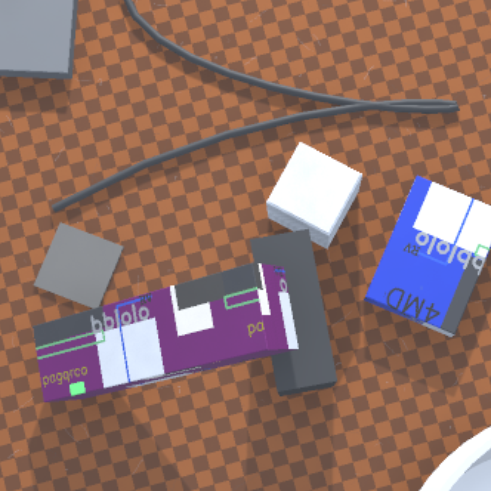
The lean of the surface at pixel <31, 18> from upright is 90 deg.
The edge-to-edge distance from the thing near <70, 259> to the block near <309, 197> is 10.5 centimeters.
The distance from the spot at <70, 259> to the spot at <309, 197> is 17.9 centimeters.
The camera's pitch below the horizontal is 78 deg.
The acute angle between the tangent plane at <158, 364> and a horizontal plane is 29 deg.
